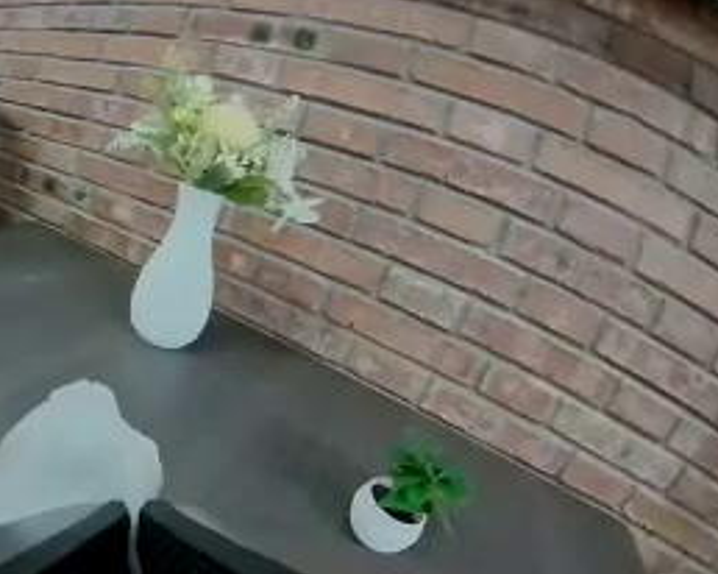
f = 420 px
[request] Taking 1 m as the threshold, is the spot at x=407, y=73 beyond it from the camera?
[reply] no
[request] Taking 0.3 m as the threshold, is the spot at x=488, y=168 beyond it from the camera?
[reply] yes
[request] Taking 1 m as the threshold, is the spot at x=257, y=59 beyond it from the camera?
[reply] no
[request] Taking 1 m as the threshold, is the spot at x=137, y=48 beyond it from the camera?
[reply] no
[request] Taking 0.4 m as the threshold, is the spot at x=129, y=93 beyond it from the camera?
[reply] yes
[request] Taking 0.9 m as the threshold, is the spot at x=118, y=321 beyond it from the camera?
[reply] no
